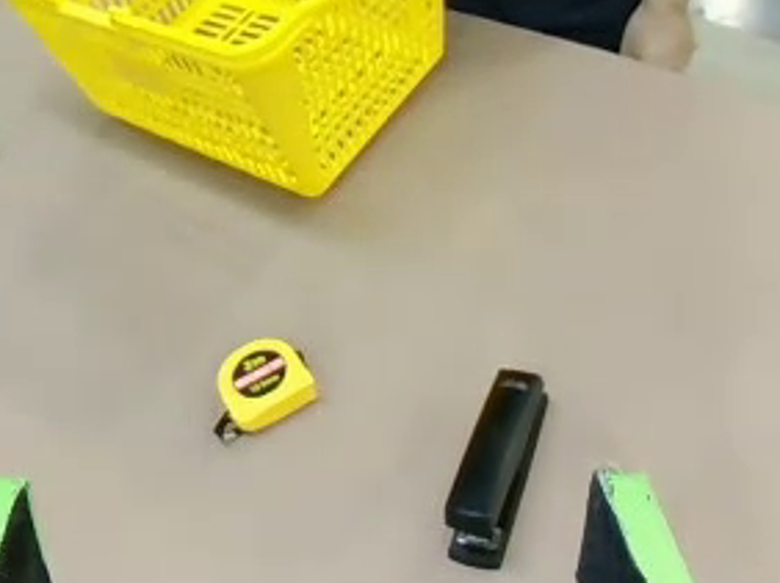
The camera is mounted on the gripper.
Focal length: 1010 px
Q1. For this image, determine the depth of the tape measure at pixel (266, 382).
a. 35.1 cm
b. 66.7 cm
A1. b

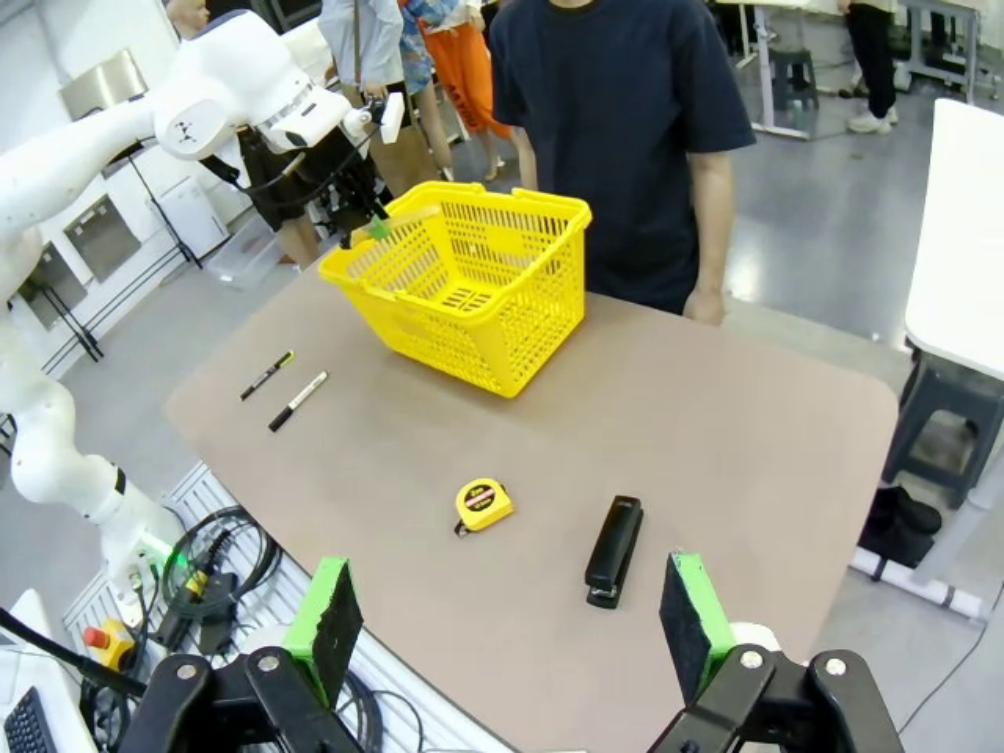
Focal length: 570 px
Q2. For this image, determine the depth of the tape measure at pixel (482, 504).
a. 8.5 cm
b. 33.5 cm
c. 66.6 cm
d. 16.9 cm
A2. c

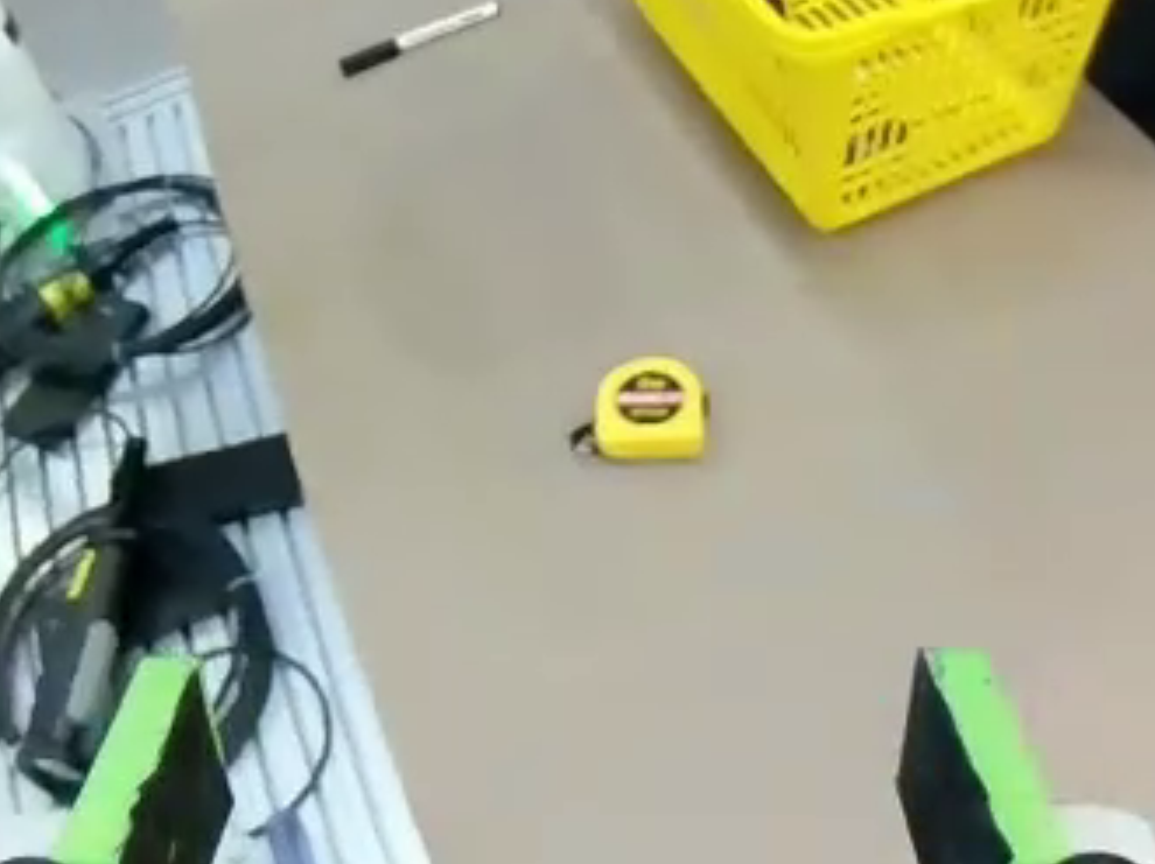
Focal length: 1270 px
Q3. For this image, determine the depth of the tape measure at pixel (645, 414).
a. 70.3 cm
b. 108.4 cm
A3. a

